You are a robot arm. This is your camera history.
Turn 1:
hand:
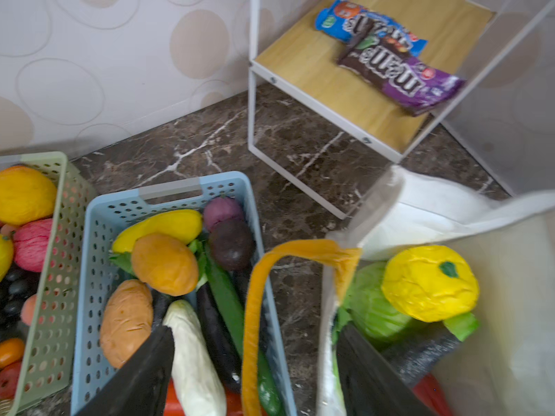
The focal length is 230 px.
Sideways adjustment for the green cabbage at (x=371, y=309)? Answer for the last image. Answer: right by 13.4 cm
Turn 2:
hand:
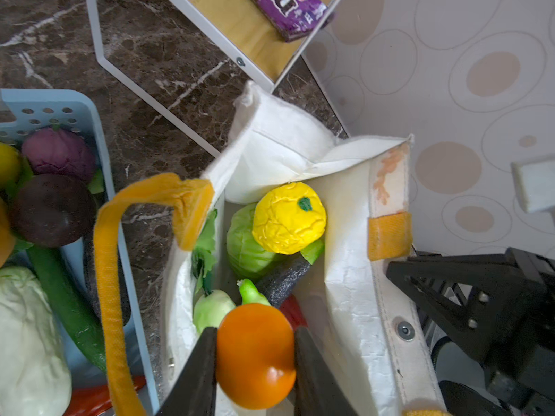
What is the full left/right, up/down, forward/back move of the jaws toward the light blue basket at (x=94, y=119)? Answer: left by 14.9 cm, up by 6.0 cm and forward by 17.3 cm
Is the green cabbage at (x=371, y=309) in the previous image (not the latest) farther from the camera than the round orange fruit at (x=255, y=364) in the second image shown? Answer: yes
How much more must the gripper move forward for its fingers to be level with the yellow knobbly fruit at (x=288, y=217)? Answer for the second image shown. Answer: ~12.4 cm
